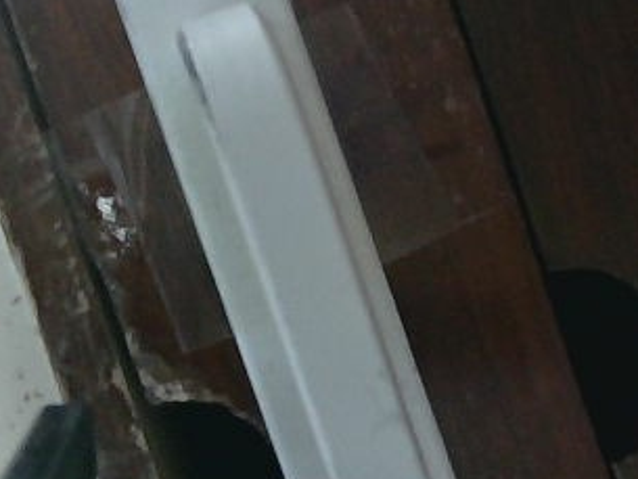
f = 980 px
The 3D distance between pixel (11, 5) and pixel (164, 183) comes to 4.3 cm.
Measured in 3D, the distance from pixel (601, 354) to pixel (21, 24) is 12.6 cm.
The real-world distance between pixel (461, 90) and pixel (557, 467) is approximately 7.5 cm.
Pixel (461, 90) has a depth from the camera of 18.5 cm.
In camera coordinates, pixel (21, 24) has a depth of 17.6 cm.
